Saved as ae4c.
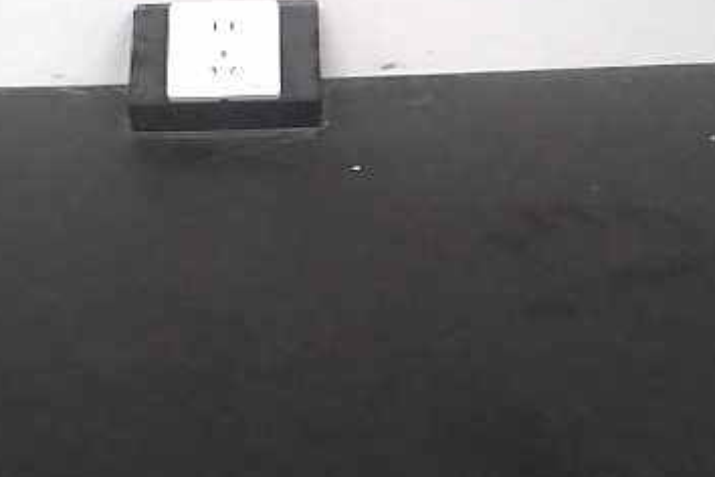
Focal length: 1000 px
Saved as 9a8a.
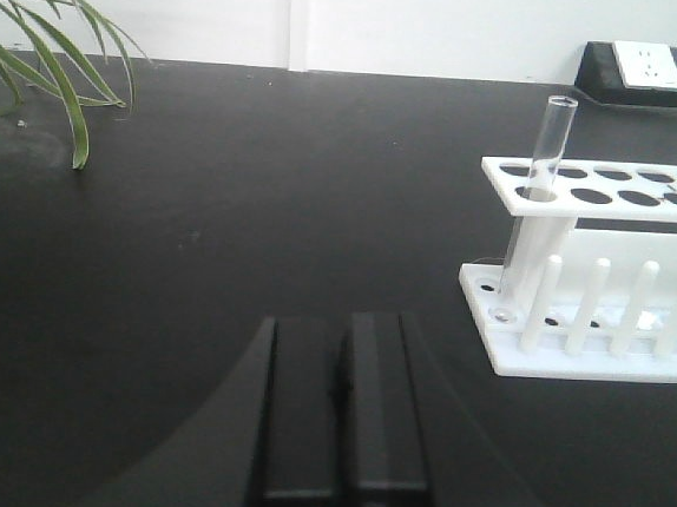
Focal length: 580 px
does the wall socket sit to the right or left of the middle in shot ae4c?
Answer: left
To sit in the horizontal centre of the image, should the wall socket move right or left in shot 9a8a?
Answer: left
